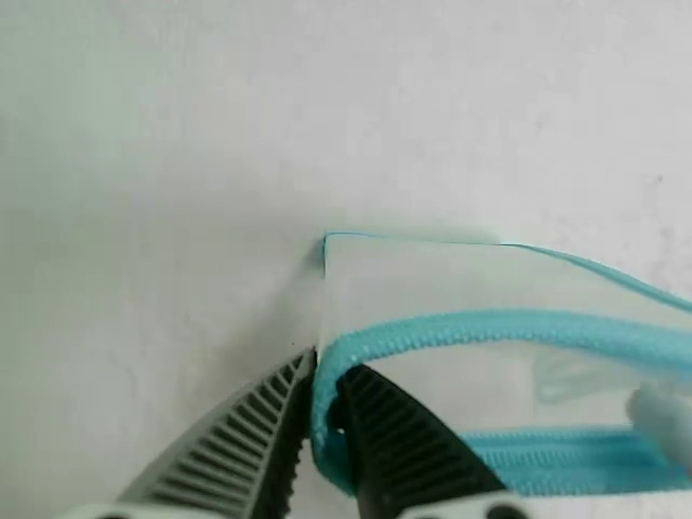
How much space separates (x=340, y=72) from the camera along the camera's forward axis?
10.65 inches

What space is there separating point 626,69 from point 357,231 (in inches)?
7.12

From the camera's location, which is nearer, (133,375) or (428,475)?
(428,475)

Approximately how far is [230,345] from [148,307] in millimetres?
49

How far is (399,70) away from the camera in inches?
10.75

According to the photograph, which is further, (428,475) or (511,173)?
(511,173)

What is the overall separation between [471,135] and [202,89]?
5.93 inches

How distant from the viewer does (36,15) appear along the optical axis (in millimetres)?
256

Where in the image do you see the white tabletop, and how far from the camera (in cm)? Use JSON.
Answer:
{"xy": [163, 163], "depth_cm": 26.7}

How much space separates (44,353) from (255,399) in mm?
213

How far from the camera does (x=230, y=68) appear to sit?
26.6 cm

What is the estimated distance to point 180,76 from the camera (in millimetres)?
264

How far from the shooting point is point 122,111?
0.863ft

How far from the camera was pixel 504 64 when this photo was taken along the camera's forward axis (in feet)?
0.908

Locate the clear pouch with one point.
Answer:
(454,277)

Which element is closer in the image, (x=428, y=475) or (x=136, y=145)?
(x=428, y=475)

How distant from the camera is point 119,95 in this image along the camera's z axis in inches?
10.33

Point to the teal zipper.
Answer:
[486, 323]

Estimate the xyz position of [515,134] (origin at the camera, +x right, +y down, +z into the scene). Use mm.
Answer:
(103, -67, 280)

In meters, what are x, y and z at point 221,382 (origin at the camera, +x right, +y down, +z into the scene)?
(-0.064, 0.073, 0.277)
